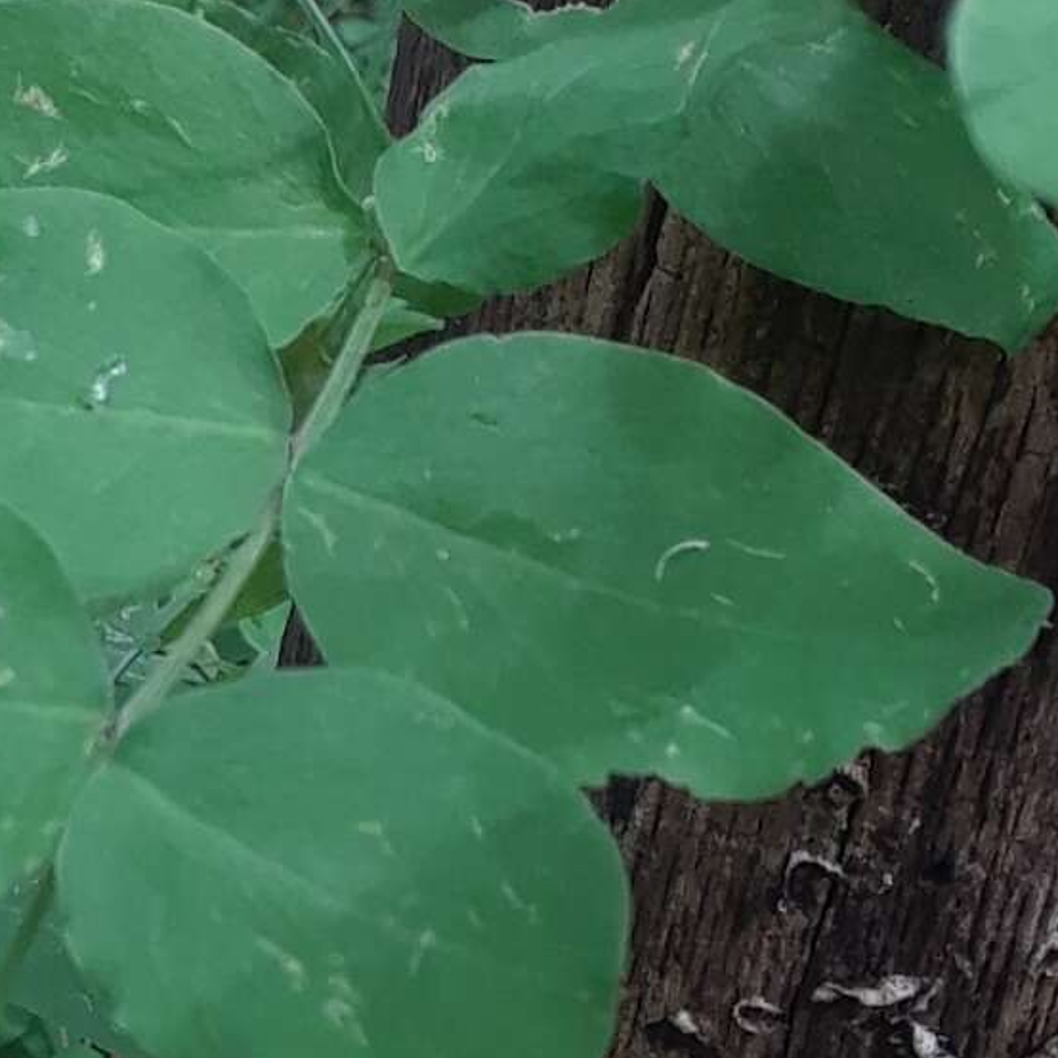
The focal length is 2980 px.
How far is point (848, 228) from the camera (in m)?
0.218
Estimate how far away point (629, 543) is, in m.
0.192
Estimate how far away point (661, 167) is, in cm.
21.6
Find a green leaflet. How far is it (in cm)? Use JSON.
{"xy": [636, 568], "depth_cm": 19.1}
